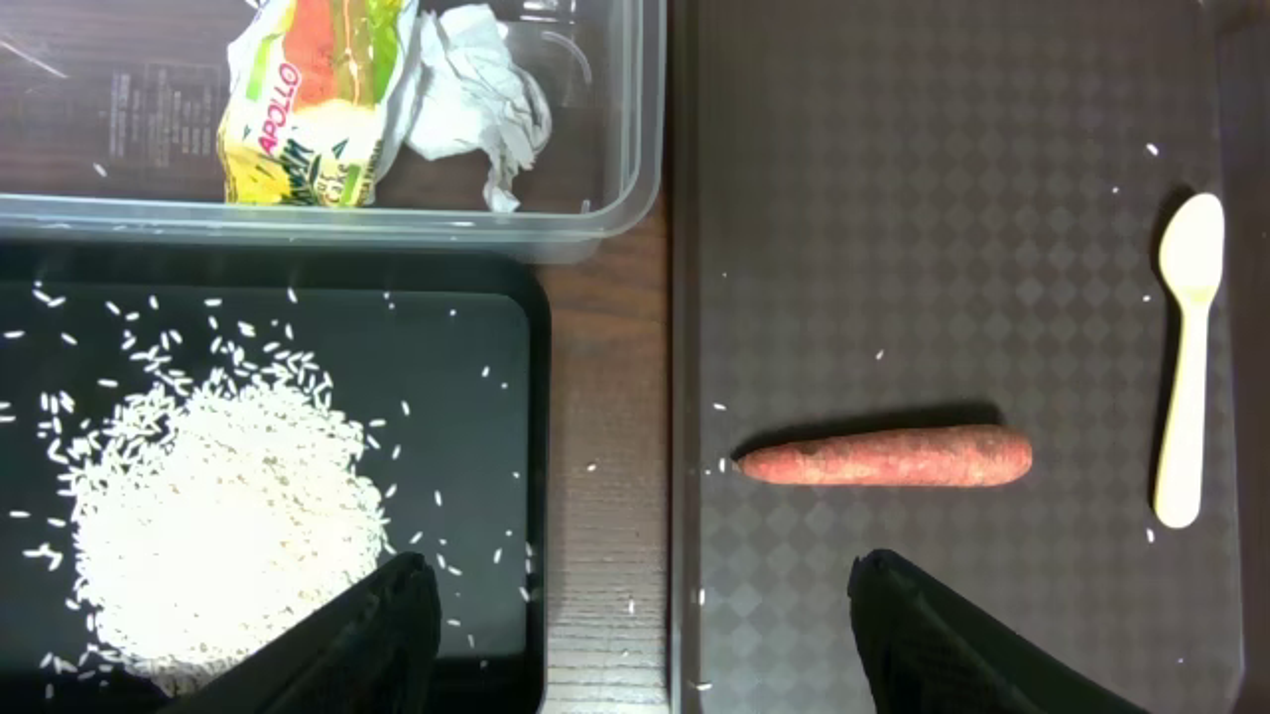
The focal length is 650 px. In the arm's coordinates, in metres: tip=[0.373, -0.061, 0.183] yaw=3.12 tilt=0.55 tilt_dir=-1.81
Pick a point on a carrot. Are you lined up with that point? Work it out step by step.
Carrot: at (963, 457)
Where the gripper would land: (580, 468)
Error right in the image ≈ 0.161 m
Error up in the image ≈ 0.007 m
Image right, in the arm's axes = (cos(yaw), sin(yaw)) = (cos(3.12), sin(3.12)) = (-1.000, 0.022)
Image up, in the arm's axes = (-sin(yaw), cos(yaw)) = (-0.022, -1.000)
Move = error right × image right + error up × image up = 0.161 × (-1.000, 0.022) + 0.007 × (-0.022, -1.000) = (-0.161, -0.003) m
Goal = tip + move = (0.373, -0.061) + (-0.161, -0.003) = (0.212, -0.064) m
Length of the move = √((-0.161)² + (-0.003)²) = 0.161 m
Lined up (within 0.02 m)? 0.161 ≥ 0.02, so no
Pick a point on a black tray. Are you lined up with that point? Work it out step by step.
Black tray: at (465, 324)
Where the gripper would land: (580, 468)
Error right in the image ≈ -0.051 m
Error up in the image ≈ 0.062 m
Image right, in the arm's axes = (cos(yaw), sin(yaw)) = (cos(3.12), sin(3.12)) = (-1.000, 0.022)
Image up, in the arm's axes = (-sin(yaw), cos(yaw)) = (-0.022, -1.000)
Move = error right × image right + error up × image up = -0.051 × (-1.000, 0.022) + 0.062 × (-0.022, -1.000) = (0.050, -0.063) m
Goal = tip + move = (0.373, -0.061) + (0.050, -0.063) = (0.423, -0.124) m
Length of the move = √(0.050² + (-0.063)²) = 0.080 m
Lined up (within 0.02 m)? 0.080 ≥ 0.02, so no
